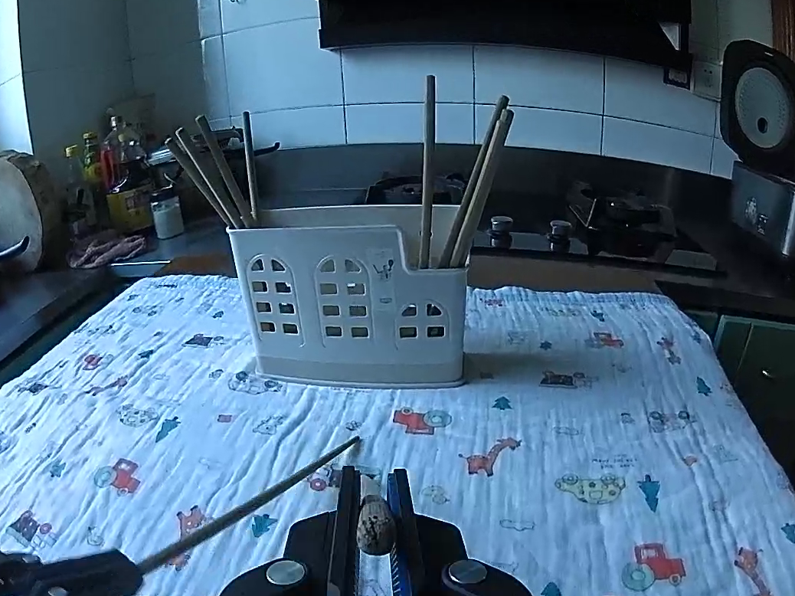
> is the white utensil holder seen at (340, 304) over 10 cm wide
yes
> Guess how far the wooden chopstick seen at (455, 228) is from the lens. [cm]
33
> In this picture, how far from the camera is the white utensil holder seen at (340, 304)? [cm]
37
